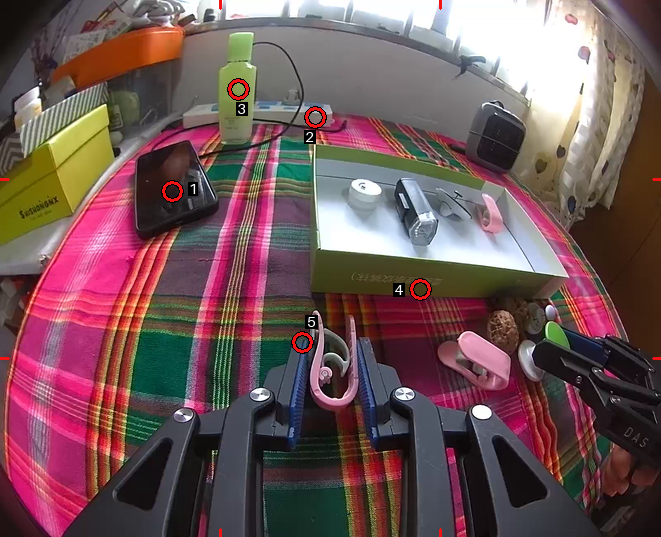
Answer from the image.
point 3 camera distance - 23 cm
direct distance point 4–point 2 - 34 cm
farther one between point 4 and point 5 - point 4
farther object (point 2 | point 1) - point 2
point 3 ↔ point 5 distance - 30 cm
